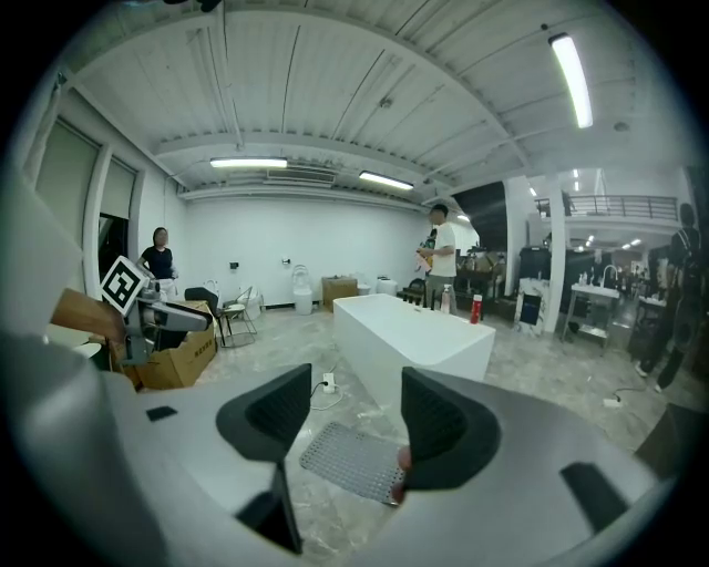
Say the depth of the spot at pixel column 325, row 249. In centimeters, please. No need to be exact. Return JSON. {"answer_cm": 391}
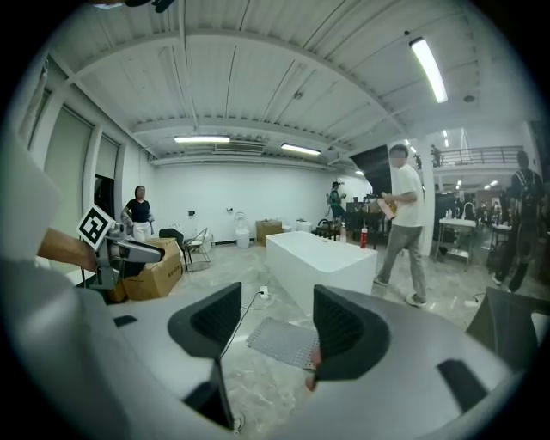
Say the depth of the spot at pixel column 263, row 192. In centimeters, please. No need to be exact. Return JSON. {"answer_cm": 424}
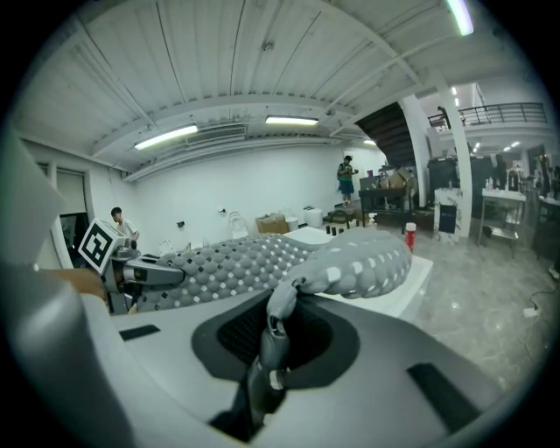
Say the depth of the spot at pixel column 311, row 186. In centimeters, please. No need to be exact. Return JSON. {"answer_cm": 410}
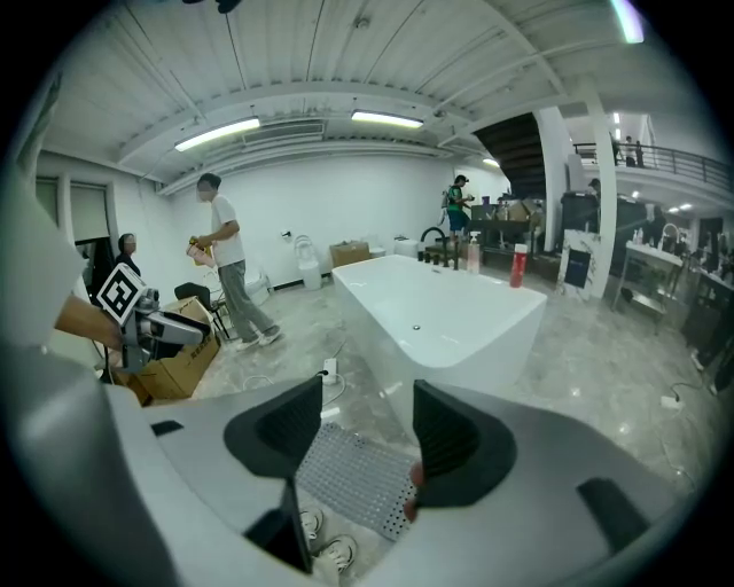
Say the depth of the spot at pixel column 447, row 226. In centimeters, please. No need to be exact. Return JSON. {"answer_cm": 442}
